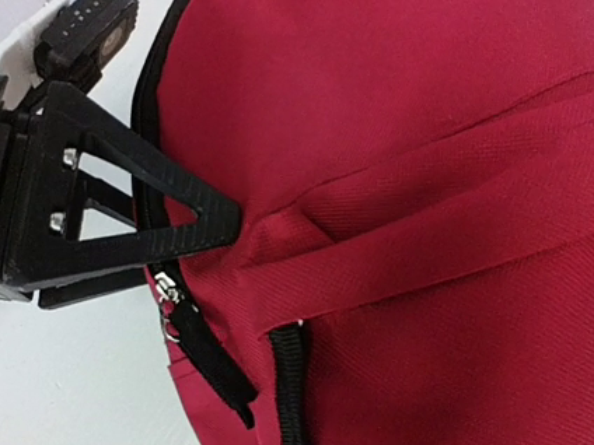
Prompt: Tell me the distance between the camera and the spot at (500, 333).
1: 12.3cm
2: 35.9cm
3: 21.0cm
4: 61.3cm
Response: 1

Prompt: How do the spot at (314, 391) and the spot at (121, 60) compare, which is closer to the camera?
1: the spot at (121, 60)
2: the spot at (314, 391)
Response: 2

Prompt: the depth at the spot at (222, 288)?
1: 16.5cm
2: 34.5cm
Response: 1

